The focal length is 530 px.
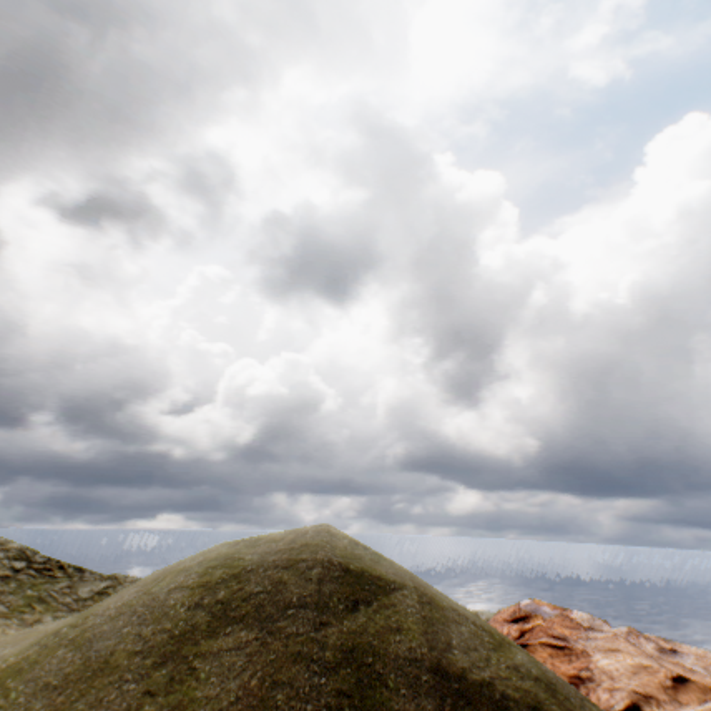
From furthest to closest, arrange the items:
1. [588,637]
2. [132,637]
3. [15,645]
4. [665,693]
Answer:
[588,637] > [665,693] > [15,645] > [132,637]

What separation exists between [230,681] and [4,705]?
11.6 ft

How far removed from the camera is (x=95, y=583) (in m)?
32.3

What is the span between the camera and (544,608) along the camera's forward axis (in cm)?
2930

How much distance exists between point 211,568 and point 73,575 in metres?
27.0

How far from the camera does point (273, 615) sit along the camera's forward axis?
9.80 meters

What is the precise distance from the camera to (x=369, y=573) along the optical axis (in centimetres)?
1129

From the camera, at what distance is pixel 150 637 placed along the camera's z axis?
9480 millimetres

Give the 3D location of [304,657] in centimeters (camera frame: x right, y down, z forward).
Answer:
(-86, 504, 885)

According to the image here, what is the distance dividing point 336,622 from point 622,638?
71.8 ft

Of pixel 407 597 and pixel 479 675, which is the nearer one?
pixel 479 675

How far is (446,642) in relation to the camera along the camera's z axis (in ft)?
32.4

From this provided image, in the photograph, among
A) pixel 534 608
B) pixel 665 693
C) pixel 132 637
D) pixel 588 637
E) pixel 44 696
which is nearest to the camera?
pixel 44 696

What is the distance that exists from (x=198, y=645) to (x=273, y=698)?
72.3 inches

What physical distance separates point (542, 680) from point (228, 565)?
256 inches

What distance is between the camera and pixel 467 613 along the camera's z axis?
12236 mm

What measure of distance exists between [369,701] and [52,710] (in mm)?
4832

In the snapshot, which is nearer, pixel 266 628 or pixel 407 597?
pixel 266 628

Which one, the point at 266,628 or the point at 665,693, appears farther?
the point at 665,693

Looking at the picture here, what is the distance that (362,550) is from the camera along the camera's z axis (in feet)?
43.4

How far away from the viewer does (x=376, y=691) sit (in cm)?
839

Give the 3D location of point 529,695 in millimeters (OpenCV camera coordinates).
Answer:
(2900, 5795, 9180)

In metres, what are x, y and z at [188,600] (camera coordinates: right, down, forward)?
(-3.27, 4.86, 10.36)
